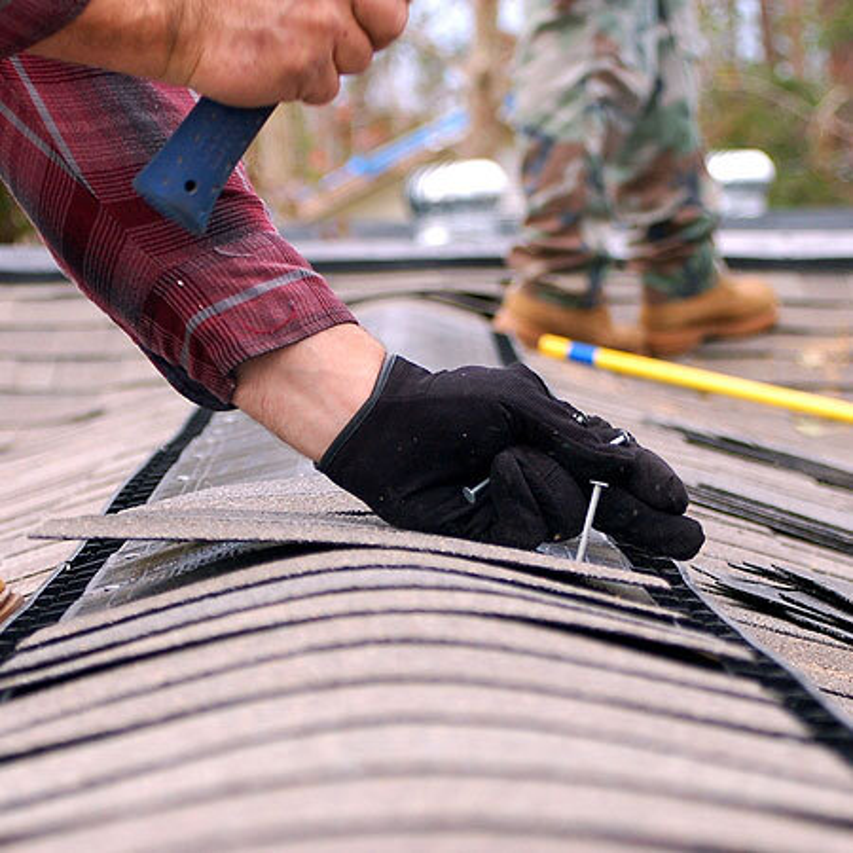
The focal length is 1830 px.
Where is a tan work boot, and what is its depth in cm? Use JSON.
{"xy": [562, 321], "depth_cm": 324.8}
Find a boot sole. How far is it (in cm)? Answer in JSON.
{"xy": [707, 332], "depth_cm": 340.0}
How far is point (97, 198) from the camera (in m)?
1.729
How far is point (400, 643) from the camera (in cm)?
131.0
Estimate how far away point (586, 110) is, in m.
3.124
